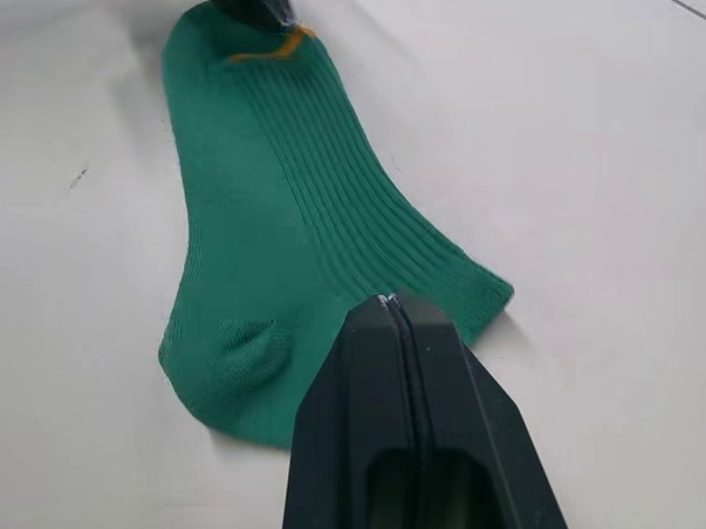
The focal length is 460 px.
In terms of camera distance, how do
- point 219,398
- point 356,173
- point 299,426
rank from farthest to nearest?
point 356,173
point 219,398
point 299,426

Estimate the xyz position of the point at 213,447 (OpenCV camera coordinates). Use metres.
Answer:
(-0.037, 0.048, 0.120)

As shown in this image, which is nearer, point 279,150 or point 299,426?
point 299,426

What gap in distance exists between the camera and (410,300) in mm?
83

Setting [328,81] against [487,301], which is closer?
[487,301]

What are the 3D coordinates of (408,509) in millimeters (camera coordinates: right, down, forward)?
(7, 33, 61)

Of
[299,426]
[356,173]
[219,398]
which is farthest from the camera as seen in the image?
[356,173]

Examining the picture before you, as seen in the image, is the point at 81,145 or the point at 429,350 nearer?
the point at 429,350

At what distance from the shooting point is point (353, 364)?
66 mm

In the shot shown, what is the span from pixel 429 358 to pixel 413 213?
0.08m

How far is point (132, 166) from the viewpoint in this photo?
18.5 cm

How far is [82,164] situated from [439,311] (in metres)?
0.17

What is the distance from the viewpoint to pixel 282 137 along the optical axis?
16.6 centimetres

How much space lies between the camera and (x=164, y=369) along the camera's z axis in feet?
0.42

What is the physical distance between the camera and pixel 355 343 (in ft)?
0.23

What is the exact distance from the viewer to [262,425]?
0.11 metres

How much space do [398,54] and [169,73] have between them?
10.5 centimetres

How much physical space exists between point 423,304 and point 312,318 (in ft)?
0.16

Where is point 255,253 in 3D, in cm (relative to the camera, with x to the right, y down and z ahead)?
(-2.9, -0.3, 13.8)

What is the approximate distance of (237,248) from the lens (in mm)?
139

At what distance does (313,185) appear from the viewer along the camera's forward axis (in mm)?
154
